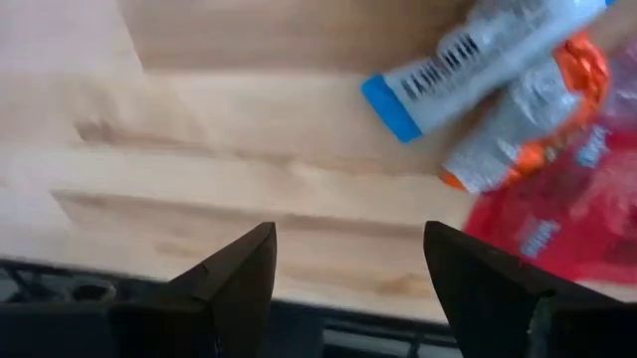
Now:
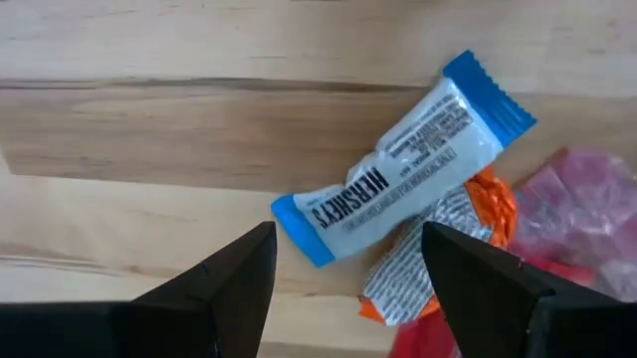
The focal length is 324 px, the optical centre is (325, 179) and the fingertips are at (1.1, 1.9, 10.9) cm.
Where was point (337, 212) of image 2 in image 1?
[427, 85]
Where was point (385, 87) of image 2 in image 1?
out of view
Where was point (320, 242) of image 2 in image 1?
[408, 117]
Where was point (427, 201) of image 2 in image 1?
[518, 66]
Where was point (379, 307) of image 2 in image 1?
[461, 179]
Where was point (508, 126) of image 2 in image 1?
out of view
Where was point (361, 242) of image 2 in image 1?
[450, 112]
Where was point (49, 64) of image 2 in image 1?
out of view
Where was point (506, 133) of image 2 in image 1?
out of view
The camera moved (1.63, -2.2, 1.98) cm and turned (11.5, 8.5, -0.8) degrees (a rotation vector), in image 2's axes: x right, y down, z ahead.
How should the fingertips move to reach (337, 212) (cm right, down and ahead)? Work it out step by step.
In image 1: (427, 85)
Lens distortion: small
With the camera's turn undone = (427, 85) rotated by (-11.5, -8.5, 0.8) degrees = (374, 156)
Parallax in y = 156 − 212 = -56 px
Pixels from centre = 156 − 179 = -23 px
Depth = (focal length × move down − pixels from centre × move ahead) ÷ parallax = (324 × (-2.2) − (-23) × 1.98) ÷ (-56) = (-712.8 − (-45.54)) ÷ (-56) = -667.26 ÷ (-56) = 11.9 cm
Right of the camera = (x − centre x) × depth ÷ focal length = (337 − 325) × 11.9 ÷ 324 = 0.4 cm
Down from the camera = (y − centre y) × depth ÷ focal length = (212 − 179) × 11.9 ÷ 324 = 1.2 cm
From the fingertips = (right, down, depth) − fingertips = (0.4, 1.2, 11.9) − (1.1, 1.9, 10.9) = (-0.7, -0.7, 1.0) cm
Would the fingertips close on that exact spot? maybe
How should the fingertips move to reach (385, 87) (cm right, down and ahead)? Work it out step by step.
In image 1: out of view, so can't triangulate
Estimated depth ≈ 11.0 cm
Right of the camera = (x − centre x) × depth ÷ focal length = (385 − 325) × 11.0 ÷ 324 = 2.0 cm
Down from the camera = (y − centre y) × depth ÷ focal length = (87 − 179) × 11.0 ÷ 324 = -3.1 cm
From the fingertips = (right, down, depth) − fingertips = (2.0, -3.1, 11.0) − (1.1, 1.9, 10.9) = (0.9, -5.0, 0.1) cm
Would the fingertips close on that exact spot? no
